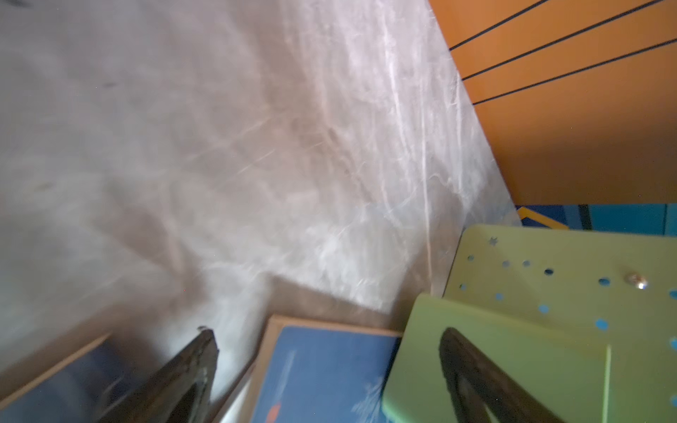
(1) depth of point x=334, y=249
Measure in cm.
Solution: about 15.6 cm
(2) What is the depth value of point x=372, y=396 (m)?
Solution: about 0.157 m
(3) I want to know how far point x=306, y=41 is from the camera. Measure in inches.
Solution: about 5.6 in
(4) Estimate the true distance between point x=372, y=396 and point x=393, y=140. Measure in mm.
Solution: about 173 mm
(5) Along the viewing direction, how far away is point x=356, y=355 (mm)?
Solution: about 148 mm
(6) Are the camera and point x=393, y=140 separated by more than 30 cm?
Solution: no
